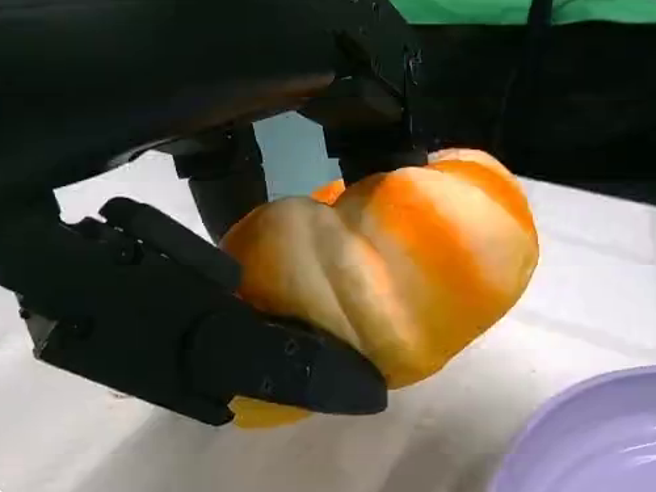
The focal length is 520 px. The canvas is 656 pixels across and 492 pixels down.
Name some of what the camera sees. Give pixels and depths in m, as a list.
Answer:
- bread (391, 264): 0.115 m

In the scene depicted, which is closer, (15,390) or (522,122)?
(15,390)

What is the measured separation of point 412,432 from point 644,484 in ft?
0.254

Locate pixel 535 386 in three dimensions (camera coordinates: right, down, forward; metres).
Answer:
(0.087, 0.059, 0.216)

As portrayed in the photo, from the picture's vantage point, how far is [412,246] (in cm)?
11.5

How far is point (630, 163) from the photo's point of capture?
492 millimetres

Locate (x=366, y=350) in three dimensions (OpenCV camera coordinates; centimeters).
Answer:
(0.9, 2.3, 11.5)

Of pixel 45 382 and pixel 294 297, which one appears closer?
pixel 294 297

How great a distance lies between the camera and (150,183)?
1.202 feet

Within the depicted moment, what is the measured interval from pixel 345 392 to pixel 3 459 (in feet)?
0.448

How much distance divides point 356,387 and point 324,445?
8.5 centimetres

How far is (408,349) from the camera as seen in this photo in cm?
11.7

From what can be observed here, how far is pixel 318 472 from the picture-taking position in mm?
178

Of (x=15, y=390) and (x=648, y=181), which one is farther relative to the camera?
(x=648, y=181)

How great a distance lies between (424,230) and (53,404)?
163 mm

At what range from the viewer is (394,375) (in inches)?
4.80

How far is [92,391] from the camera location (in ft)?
0.671

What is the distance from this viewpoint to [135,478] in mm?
174
